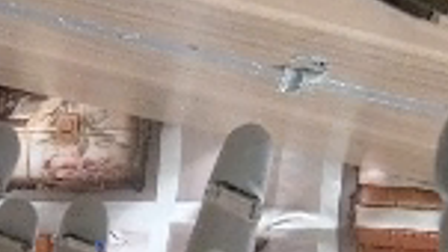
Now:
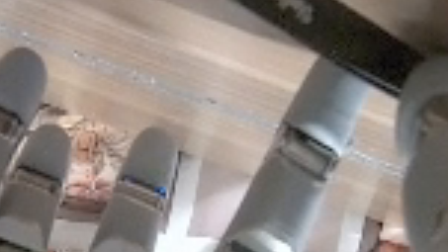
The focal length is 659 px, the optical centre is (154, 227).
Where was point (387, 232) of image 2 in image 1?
[366, 175]
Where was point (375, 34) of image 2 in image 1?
out of view
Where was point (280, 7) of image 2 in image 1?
out of view
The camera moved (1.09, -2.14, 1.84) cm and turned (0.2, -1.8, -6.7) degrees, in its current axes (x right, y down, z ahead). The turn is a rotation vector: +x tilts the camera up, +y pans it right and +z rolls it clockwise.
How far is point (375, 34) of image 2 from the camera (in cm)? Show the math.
Match in image 1: out of view, so can't triangulate
Depth by eye: about 12.9 cm
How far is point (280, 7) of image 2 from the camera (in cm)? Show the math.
Match in image 1: out of view, so can't triangulate
Depth by eye: about 12.3 cm
